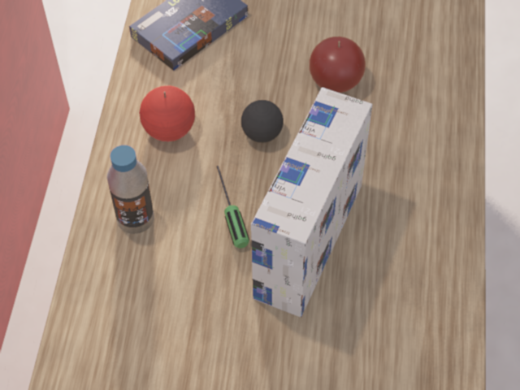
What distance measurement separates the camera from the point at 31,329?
2150 millimetres

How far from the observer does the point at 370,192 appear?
52.15 inches

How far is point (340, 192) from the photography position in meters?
1.19

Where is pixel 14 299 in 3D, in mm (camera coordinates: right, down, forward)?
(-523, 222, 2180)

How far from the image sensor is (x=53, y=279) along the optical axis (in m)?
2.22

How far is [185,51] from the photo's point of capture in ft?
4.70

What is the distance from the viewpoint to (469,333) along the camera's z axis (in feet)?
3.98

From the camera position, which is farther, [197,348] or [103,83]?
[103,83]

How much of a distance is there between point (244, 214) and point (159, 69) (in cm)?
27.3

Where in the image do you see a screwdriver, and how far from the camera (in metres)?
[235, 222], 1.277 metres

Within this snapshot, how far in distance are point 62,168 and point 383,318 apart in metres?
1.32

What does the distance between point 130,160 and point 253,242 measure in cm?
18.1

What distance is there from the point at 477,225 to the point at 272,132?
0.945 ft

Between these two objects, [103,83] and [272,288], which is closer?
[272,288]

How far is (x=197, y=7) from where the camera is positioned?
147.7cm

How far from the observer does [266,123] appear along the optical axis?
1.33 metres

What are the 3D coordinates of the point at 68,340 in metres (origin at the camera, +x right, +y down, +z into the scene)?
(-0.226, 0.172, 1.210)

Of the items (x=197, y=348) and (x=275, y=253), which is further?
(x=197, y=348)
